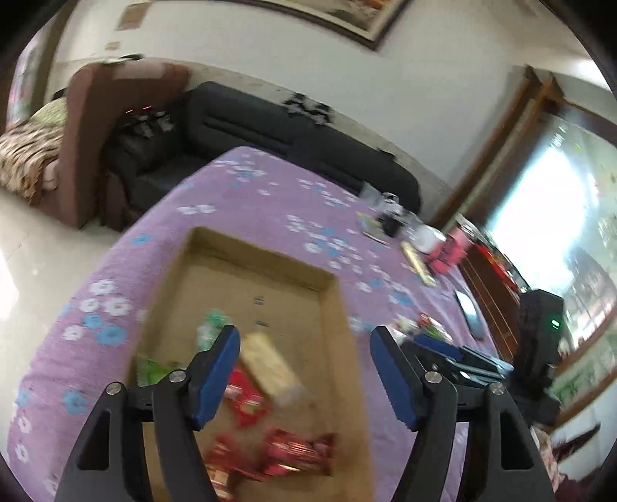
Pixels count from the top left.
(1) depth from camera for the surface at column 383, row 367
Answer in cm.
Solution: 9.0 centimeters
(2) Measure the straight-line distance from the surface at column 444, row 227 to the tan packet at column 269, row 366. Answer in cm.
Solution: 194.2 centimeters
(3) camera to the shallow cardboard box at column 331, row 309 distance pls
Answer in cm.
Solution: 31.6 centimeters
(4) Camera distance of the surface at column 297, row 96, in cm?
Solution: 130.9 centimeters
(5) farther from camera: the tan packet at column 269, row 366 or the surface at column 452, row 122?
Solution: the surface at column 452, row 122
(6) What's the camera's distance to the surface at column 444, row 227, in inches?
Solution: 66.7 inches
